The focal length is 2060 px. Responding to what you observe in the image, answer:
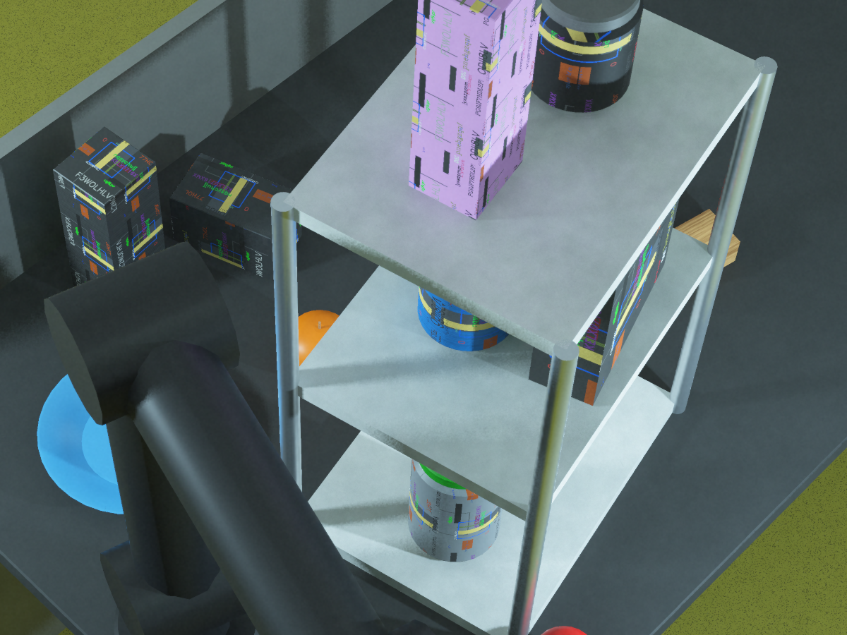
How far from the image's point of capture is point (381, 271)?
1.86m

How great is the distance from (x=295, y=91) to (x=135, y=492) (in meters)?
0.78

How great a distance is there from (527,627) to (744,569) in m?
1.07

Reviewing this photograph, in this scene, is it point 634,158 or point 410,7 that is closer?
point 634,158

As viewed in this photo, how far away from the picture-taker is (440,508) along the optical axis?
1.89m

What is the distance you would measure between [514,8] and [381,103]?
247 millimetres

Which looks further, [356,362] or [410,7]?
[410,7]

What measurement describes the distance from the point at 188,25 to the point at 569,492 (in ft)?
2.04

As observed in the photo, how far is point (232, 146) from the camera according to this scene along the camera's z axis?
2.28 meters

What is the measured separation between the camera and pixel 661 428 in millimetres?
2093

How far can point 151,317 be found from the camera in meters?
1.50

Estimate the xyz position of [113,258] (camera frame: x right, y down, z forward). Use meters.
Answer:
(-0.310, -0.059, 2.058)

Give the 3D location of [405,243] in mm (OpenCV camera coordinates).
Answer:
(-14, -56, 1562)

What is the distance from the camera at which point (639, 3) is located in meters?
1.59

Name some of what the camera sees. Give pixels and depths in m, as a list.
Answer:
- box [108,206]: 1.990 m

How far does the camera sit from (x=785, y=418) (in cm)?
210.6

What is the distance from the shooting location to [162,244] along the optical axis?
6.975 ft
